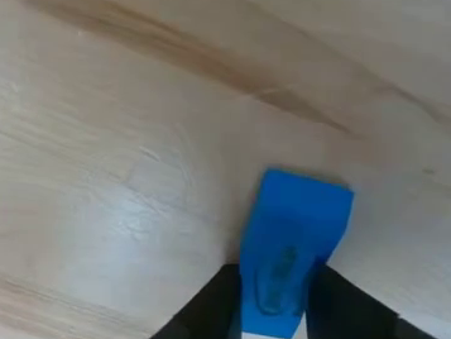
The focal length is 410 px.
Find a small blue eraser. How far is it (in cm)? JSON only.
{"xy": [297, 228], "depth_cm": 9.1}
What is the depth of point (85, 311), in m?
0.113
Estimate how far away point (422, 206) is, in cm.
8.6
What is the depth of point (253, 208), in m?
0.089
